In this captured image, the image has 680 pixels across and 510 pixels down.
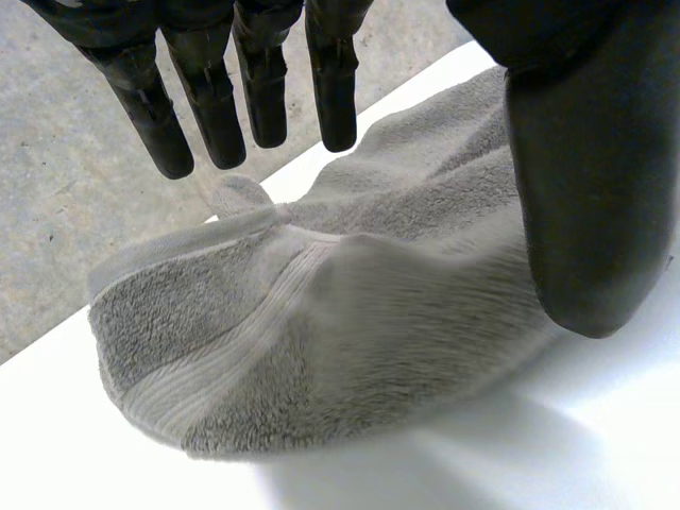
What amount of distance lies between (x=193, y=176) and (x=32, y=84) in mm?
224

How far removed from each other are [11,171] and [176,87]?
24.4 cm

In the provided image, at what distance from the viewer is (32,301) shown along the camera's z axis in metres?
0.55

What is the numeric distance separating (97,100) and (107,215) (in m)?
0.16

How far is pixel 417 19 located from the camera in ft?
2.78

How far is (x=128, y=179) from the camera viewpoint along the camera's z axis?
59.7cm

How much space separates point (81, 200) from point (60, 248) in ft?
0.23

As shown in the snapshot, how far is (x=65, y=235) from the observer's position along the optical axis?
22.17 inches

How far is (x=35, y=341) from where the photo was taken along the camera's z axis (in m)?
0.55

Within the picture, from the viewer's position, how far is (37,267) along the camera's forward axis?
0.55m

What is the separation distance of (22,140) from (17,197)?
0.236 ft

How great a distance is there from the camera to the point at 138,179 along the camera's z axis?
1.984 ft

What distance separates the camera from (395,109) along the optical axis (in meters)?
0.70

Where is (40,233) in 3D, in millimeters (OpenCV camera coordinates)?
(-398, -34, 548)

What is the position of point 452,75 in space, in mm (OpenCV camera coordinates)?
(198, -325, 739)

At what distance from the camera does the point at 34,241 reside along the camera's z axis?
0.55 meters

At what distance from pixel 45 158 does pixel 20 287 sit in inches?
6.77

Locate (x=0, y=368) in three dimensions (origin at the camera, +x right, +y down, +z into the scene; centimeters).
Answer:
(-42.0, 13.5, 51.0)
